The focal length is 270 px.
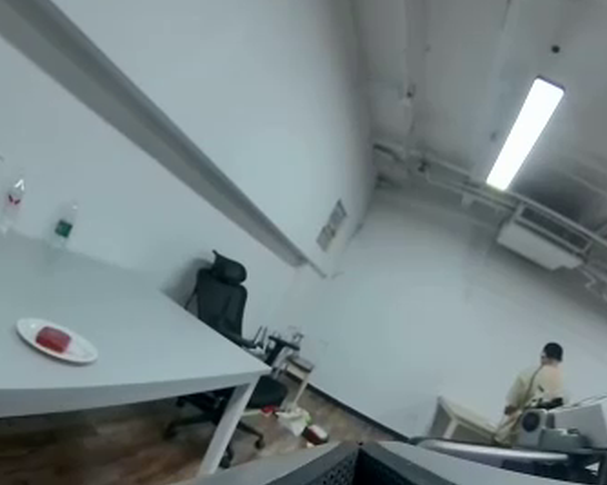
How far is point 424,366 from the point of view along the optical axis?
2800mm

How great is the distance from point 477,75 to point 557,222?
1711mm

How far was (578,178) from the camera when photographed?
6.185 ft

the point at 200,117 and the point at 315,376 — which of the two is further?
the point at 315,376

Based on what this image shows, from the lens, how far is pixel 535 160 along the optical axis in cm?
214.9

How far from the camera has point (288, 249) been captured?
9.187ft

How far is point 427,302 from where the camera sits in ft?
10.061

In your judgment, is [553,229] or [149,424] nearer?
[149,424]

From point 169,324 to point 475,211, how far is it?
12.063ft

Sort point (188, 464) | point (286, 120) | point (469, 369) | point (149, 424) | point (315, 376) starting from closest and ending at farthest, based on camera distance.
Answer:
point (188, 464), point (149, 424), point (286, 120), point (469, 369), point (315, 376)

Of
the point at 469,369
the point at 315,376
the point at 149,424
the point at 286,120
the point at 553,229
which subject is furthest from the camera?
the point at 315,376

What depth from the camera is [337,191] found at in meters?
2.890

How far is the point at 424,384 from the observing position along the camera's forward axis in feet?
8.927

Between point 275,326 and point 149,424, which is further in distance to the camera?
point 275,326

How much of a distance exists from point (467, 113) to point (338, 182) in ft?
4.589

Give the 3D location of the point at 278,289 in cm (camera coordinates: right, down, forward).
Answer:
(-26.7, 49.5, 292.2)

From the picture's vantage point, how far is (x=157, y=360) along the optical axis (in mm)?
603

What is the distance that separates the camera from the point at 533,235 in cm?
234.7

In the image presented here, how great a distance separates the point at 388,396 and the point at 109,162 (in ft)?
10.880

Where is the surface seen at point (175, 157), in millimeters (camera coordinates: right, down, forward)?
(-680, -468, 1464)

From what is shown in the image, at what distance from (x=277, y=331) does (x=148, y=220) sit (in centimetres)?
206.7

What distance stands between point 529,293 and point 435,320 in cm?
129.3

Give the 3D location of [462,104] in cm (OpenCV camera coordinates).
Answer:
(134.7, -130.9, 218.6)
